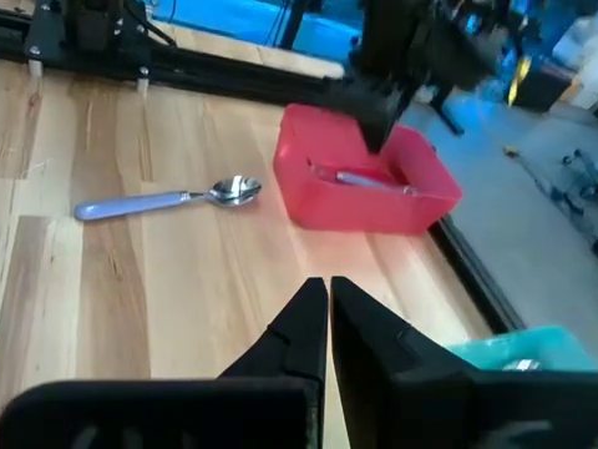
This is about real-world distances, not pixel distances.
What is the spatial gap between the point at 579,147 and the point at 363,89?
438.1 cm

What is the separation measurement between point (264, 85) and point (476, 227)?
1945 millimetres

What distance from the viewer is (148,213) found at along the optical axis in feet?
1.129

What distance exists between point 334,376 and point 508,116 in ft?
13.345

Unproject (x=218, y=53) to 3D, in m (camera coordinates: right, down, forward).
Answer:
(-0.116, -0.247, 0.578)

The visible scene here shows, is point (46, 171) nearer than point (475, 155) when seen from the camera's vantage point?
Yes

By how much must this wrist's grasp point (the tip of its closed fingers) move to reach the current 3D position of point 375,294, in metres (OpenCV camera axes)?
(0.063, 0.047, 0.270)

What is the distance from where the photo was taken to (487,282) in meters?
0.422

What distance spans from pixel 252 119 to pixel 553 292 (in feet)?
6.899

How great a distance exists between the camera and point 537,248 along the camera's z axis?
2.282 metres

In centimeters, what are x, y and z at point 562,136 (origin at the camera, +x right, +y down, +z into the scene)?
(251.1, -83.8, 387.6)

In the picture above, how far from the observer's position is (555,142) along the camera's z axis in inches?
145.18

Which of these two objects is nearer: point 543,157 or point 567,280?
point 567,280

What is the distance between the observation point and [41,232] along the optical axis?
0.294m

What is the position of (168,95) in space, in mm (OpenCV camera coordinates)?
(-155, -154, 477)

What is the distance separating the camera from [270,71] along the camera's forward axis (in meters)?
0.587

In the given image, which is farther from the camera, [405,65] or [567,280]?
[567,280]

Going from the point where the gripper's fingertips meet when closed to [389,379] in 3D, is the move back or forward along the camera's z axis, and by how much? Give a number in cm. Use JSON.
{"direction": "back", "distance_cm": 5.0}

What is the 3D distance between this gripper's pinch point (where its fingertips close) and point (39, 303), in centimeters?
23.5

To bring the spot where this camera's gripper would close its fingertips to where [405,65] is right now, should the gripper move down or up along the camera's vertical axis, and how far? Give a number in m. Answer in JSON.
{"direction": "up", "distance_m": 0.152}

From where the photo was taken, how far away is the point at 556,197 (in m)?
2.869

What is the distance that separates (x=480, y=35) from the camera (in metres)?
0.327

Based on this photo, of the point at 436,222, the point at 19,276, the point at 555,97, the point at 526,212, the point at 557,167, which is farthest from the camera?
the point at 555,97

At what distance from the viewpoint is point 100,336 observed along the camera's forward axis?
0.260 meters

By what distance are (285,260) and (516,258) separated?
212.5 centimetres

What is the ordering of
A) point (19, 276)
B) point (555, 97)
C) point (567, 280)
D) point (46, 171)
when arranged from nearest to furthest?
1. point (19, 276)
2. point (46, 171)
3. point (567, 280)
4. point (555, 97)

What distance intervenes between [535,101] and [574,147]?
584mm
